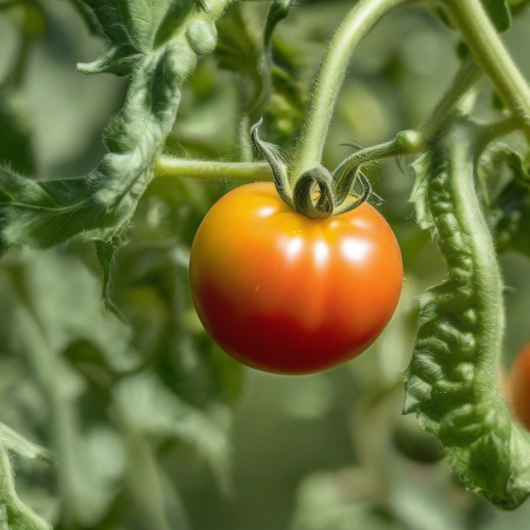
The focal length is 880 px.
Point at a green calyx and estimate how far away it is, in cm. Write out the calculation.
Pixel: (329, 184)
Opposite edges: (275, 186), (420, 148)
Size in the image = √((420 - 275)² + (186 - 148)²) = 150 px
True size ≈ 4.1 cm
Distance = focal length · true size / size in the image = 880 · 4.1 / 150 = 24.1 cm
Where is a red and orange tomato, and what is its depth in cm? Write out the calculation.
Pixel: (293, 281)
Opposite edges: (190, 264), (398, 299)
Size in the image = √((398 - 190)² + (299 - 264)²) = 211 px
True size ≈ 5.8 cm
Distance = focal length · true size / size in the image = 880 · 5.8 / 211 = 24.2 cm
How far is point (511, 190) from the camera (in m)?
0.320
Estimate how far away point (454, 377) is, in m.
0.247
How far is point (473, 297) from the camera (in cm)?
24.7
